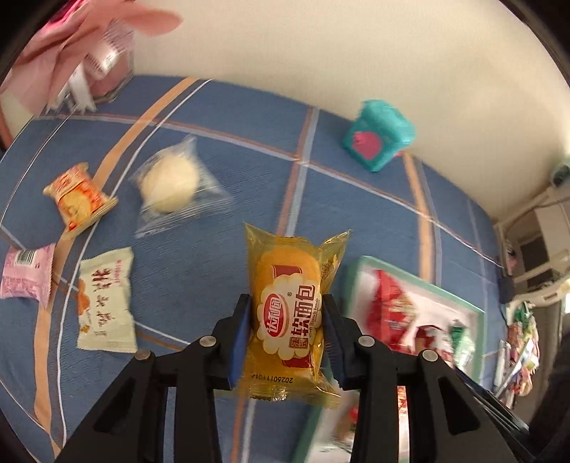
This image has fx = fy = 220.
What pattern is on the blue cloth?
Plaid, with tan and white stripes
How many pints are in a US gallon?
There are 8 pints in a US gallon.
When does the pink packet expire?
Can't tell from the photo
what depth is the spot at pixel (208, 300) at
Maybe 17.9cm.
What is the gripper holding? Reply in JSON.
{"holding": "yellow packet with a red label"}
please estimate depth for the yellow bread pack at pixel (289, 321)
Roughly 10.2cm.
Quick one: depth of the tray at pixel (459, 303)?
Estimated at 24.3cm.
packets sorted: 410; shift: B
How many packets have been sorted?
410 packets have been sorted.
